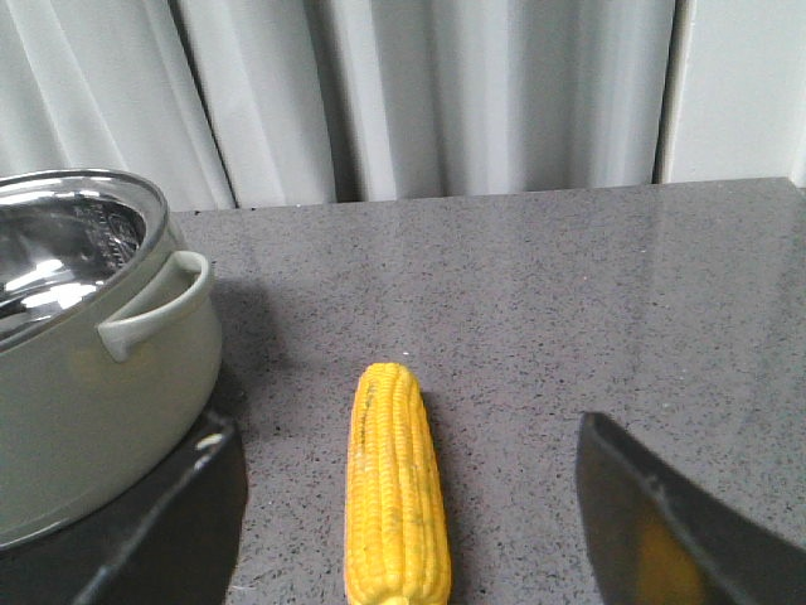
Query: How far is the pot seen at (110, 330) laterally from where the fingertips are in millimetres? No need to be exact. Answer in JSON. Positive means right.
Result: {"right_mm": -146}
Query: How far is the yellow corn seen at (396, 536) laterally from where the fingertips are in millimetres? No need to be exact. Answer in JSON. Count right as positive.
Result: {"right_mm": -4}
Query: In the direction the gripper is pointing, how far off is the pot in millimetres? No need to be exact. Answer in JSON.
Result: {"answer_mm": 185}
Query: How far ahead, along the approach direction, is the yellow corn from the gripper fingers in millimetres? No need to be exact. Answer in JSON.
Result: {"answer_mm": 121}
